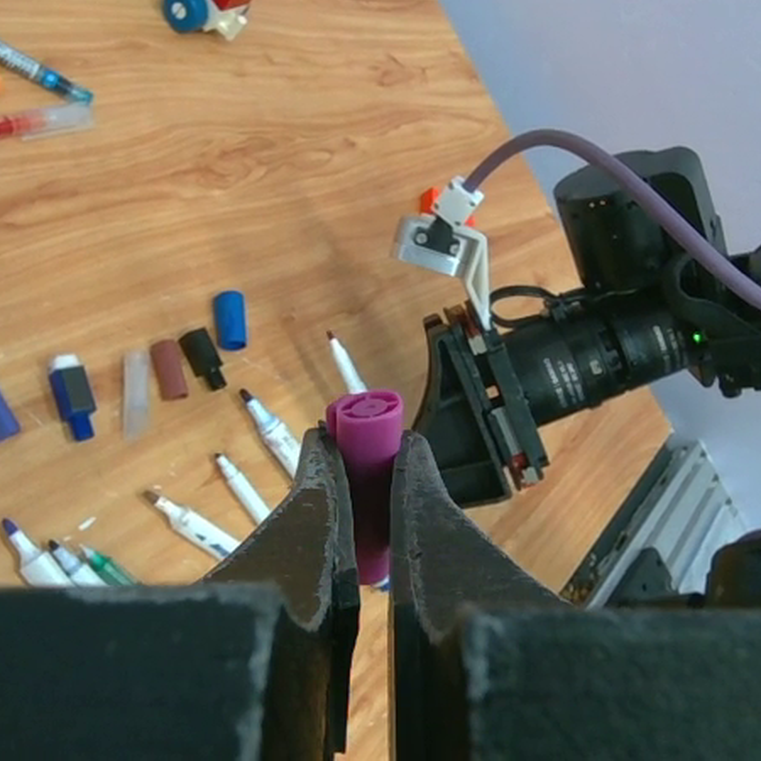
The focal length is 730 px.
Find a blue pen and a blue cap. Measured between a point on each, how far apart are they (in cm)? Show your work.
Blue pen: pixel (54, 83), depth ≈ 38.7 cm
Blue cap: pixel (229, 305), depth ≈ 40.5 cm
Difference across the image ≈ 14.7 cm
Depth difference = 40.5 − 38.7 = 1.8 cm
Total distance = √(difference across the image² + depth difference²) = √(14.7² + 1.8²) = 14.8 cm
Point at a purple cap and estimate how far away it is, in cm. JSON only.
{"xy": [362, 415], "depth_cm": 13.0}
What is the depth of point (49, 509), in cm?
31.2
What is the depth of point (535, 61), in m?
0.781
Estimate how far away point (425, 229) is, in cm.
37.8
